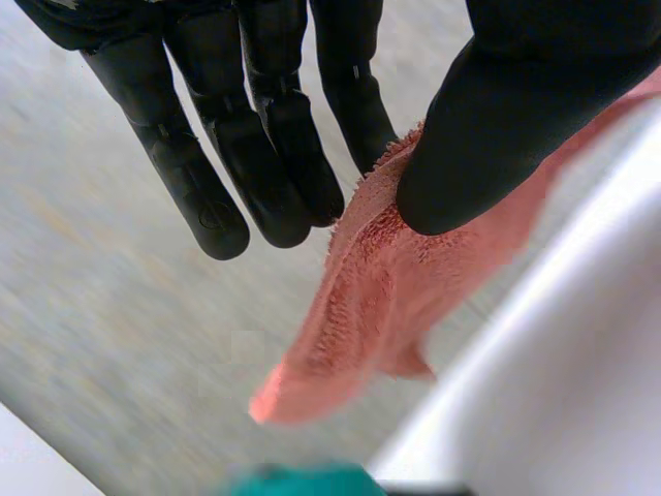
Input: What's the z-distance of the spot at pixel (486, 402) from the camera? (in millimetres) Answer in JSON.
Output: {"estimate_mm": 508}
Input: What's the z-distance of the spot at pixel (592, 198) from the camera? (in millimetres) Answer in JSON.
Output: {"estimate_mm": 700}
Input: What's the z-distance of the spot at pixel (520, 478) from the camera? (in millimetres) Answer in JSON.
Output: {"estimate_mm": 378}
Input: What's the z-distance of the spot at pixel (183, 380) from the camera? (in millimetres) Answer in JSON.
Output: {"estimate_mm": 587}
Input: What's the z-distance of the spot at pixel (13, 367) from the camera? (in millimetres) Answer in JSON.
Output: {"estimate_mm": 556}
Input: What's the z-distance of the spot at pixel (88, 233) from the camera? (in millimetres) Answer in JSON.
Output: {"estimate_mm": 582}
